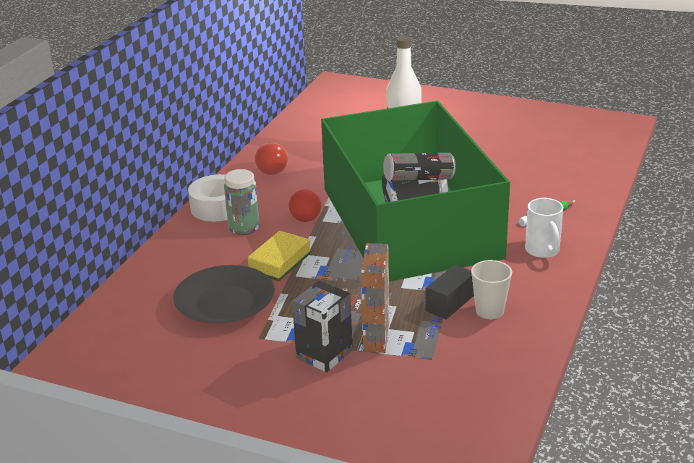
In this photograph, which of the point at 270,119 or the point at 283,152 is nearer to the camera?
the point at 283,152

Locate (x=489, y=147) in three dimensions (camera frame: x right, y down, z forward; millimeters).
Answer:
(327, -192, 2469)

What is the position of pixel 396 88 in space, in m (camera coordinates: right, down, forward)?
(0.106, -0.304, 2.284)

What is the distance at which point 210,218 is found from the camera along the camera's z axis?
222.5 cm

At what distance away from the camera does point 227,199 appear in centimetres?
214.2

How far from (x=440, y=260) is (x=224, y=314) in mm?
420

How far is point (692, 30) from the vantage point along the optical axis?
5.01 meters

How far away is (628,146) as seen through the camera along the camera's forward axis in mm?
2453

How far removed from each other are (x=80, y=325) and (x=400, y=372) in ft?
1.94

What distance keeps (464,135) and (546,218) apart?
25.7 cm

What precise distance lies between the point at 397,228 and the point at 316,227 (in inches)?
10.89

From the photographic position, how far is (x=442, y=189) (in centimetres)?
214.7

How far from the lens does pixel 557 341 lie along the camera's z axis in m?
1.85

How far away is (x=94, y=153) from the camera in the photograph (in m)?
2.05

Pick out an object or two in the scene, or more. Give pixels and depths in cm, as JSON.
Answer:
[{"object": "ball", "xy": [304, 205], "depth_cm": 217.1}, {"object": "mug", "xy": [543, 227], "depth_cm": 203.8}]

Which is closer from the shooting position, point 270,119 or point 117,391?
point 117,391

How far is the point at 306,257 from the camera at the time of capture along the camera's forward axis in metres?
2.10
